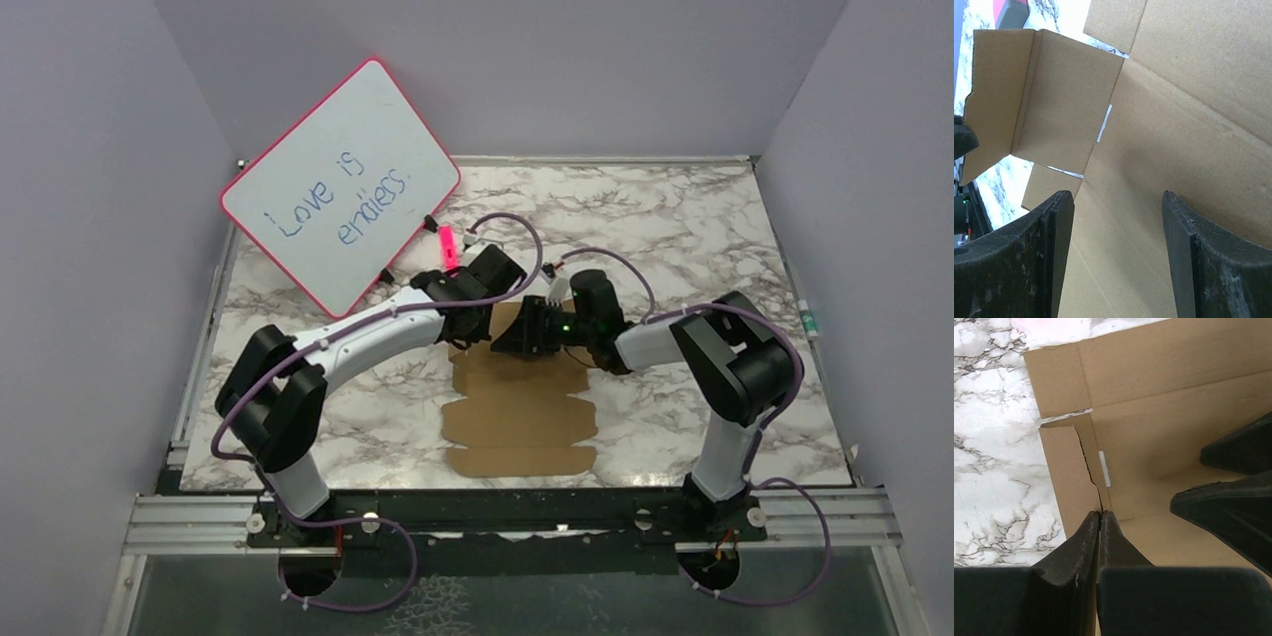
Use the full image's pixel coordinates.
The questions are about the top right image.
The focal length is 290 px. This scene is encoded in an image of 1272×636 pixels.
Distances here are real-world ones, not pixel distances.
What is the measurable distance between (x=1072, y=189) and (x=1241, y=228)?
0.13 meters

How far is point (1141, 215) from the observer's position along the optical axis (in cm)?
17.0

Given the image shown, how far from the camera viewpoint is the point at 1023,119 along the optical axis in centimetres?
18.9

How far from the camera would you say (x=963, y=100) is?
1.772ft

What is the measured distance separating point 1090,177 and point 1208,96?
10.9 centimetres

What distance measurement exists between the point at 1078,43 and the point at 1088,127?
0.05 m

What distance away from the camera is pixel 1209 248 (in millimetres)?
74

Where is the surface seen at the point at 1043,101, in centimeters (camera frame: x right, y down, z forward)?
(-4.4, -3.6, 18.5)

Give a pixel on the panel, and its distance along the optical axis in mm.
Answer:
[1268,132], 112 mm

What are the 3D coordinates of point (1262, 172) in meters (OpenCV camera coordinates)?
(0.061, 0.006, 0.114)

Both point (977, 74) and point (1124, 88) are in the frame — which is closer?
point (977, 74)

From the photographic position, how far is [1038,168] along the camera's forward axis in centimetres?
21.6

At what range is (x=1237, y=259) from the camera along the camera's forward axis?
0.06 meters

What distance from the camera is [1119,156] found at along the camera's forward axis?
0.19 meters

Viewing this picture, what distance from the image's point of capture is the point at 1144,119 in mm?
168

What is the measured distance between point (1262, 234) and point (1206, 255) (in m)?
0.06

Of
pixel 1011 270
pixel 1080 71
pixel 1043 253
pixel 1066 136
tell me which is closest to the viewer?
pixel 1011 270

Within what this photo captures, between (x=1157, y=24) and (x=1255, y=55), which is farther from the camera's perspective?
(x=1157, y=24)
